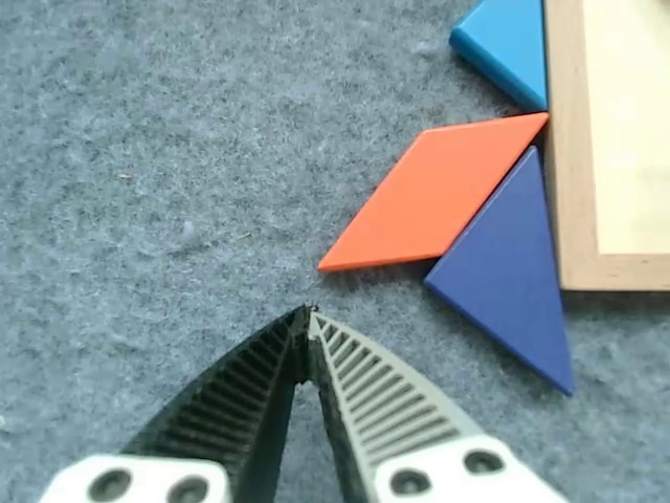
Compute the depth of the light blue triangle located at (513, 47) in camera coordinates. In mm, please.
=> 128
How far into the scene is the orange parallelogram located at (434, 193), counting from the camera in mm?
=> 126
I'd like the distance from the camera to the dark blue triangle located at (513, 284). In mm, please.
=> 122
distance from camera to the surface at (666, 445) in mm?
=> 122
